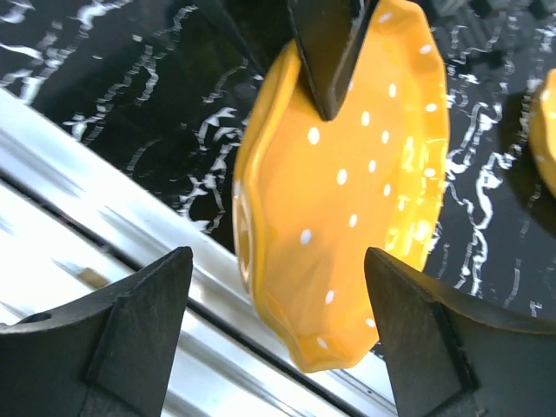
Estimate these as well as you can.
[request] Guess how far the spot at (336, 105) is from the lens. Use a full sentence.
[reply] From where the picture was taken, the spot at (336, 105) is about 143 millimeters away.
[request] Looking at this photo, what's the depth of the spot at (297, 19)? Tell me briefly.
[reply] The depth of the spot at (297, 19) is 95 millimeters.
[request] is the spot at (442, 212) nearer to camera compared to the spot at (486, 63)
Write 1 for yes and 0 for no.
[reply] 1
[request] From where the camera stands, is the spot at (49, 47) or the spot at (509, 263) closer? Use a full sentence.
[reply] Looking at the spot at (49, 47) and the spot at (509, 263), the camera sits closer to the spot at (49, 47).
